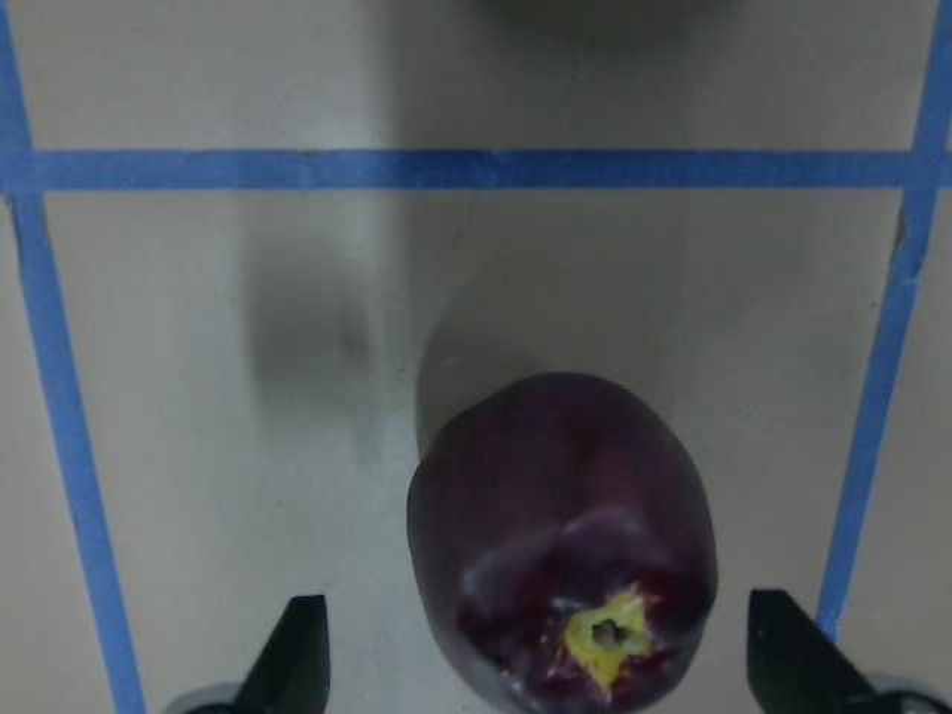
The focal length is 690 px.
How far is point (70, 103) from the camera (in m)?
0.161
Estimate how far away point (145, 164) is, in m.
0.168
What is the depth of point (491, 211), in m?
0.179
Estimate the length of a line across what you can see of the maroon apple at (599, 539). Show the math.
Physical span ≈ 7.1 cm
Endpoints: (415, 577), (709, 518)
Apparent span = √((709 - 415)² + (577 - 518)²) = 300 px
